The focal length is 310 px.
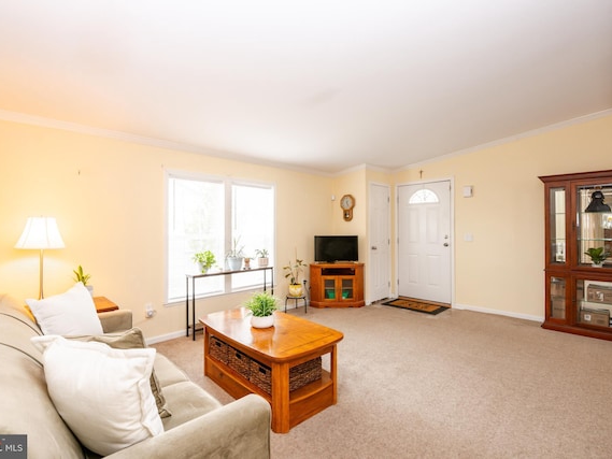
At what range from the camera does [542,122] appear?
4.01 metres

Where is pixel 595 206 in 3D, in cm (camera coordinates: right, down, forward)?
(339, -27, 374)

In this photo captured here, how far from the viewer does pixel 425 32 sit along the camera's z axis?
2.08 meters

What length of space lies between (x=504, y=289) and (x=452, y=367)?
2.33 metres

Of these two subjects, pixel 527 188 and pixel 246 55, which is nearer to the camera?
pixel 246 55

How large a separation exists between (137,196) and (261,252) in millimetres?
1805

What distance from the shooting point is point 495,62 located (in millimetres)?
2523

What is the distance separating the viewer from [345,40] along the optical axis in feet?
6.82

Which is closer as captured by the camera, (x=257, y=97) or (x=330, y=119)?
(x=257, y=97)

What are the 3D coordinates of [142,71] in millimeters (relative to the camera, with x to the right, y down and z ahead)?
(-1197, -1155, 2225)

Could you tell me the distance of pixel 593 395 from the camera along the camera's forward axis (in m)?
2.43

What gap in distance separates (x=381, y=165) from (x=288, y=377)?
13.8 feet

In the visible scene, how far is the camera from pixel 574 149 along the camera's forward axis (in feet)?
13.4

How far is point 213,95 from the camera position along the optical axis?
104 inches

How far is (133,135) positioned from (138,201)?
2.34ft

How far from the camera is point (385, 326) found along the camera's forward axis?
161 inches

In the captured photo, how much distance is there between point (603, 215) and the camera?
146 inches

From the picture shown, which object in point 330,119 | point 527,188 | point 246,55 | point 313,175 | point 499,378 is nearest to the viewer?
point 246,55

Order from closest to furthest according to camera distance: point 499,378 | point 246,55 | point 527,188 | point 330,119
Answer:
point 246,55 → point 499,378 → point 330,119 → point 527,188

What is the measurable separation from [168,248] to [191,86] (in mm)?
1932

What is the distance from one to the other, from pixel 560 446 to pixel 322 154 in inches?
148

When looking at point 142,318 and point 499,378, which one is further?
point 142,318

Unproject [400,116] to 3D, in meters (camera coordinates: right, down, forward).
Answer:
(1.03, -1.24, 3.43)
